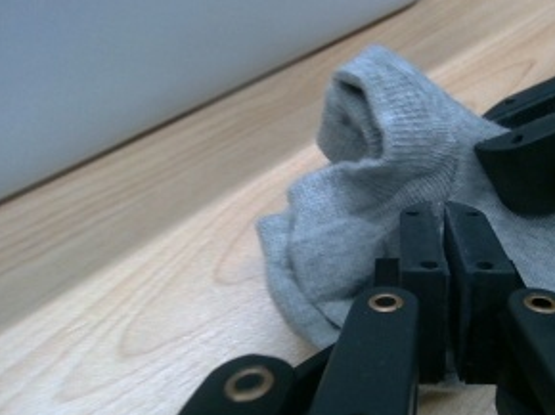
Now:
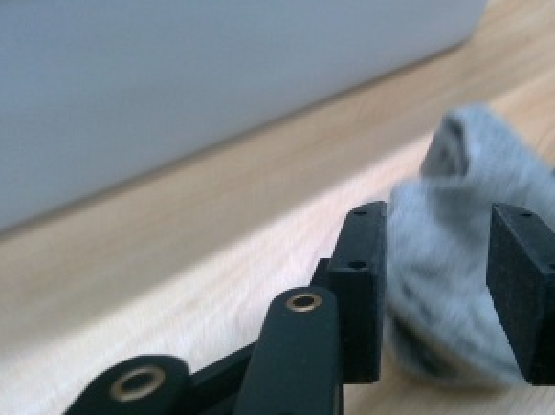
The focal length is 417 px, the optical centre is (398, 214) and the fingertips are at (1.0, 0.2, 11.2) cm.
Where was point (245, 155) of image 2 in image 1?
[154, 152]
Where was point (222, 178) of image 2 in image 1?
[125, 181]
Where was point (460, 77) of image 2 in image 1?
[412, 38]
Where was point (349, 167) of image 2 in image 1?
[273, 153]
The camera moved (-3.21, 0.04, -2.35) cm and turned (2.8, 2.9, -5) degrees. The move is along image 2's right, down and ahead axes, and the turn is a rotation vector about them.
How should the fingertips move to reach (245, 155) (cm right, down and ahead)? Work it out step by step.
In image 1: (154, 152)
Lens distortion: small
Without the rotation = (154, 152) rotated by (-2.8, -2.9, 5) degrees = (132, 149)
Shift in x = 132 - 245 = -113 px
Pixels from centre = 132 - 398 = -266 px
Depth = (focal length * move right - pixels from centre * move ahead) / shift = (417 * (-3.21) - (-266) * (-2.35)) / (-113) = (-1338.57 - 625.1) / (-113) = -1963.67 / (-113) = 17.4 cm
Right of the camera = (x - centre x) * depth / focal length = (245 - 398) * 17.4 / 417 = -6.4 cm
Down from the camera = (y - centre y) * depth / focal length = (155 - 214) * 17.4 / 417 = -2.5 cm
From the fingertips = (right, down, depth) - fingertips = (-6.4, -2.5, 17.4) - (1.0, 0.2, 11.2) = (-7.4, -2.7, 6.2) cm
Between the fingers? no
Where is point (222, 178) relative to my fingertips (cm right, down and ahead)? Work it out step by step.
In image 1: (125, 181)
Lens distortion: small
Without the rotation = (125, 181) rotated by (-2.8, -2.9, 5) degrees = (98, 175)
Shift in x = 98 - 222 = -124 px
Pixels from centre = 98 - 398 = -300 px
Depth = (focal length * move right - pixels from centre * move ahead) / shift = (417 * (-3.21) - (-300) * (-2.35)) / (-124) = (-1338.57 - 705) / (-124) = -2043.57 / (-124) = 16.5 cm
Right of the camera = (x - centre x) * depth / focal length = (222 - 398) * 16.5 / 417 = -7.0 cm
Down from the camera = (y - centre y) * depth / focal length = (178 - 214) * 16.5 / 417 = -1.4 cm
From the fingertips = (right, down, depth) - fingertips = (-7.0, -1.4, 16.5) - (1.0, 0.2, 11.2) = (-8.0, -1.6, 5.3) cm
Between the fingers? no
